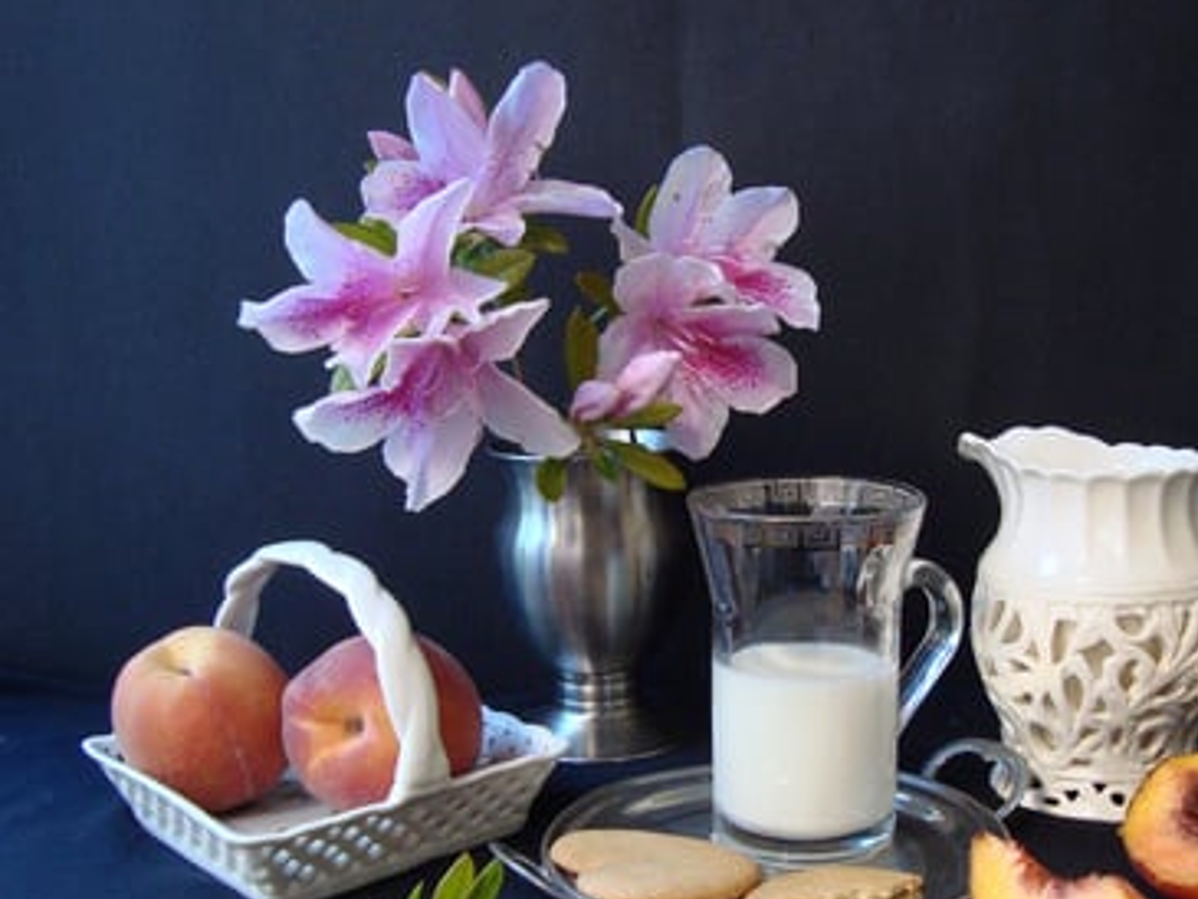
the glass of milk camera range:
84.7 cm.
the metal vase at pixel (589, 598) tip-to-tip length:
11.3 cm.
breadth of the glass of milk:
7.8 cm.
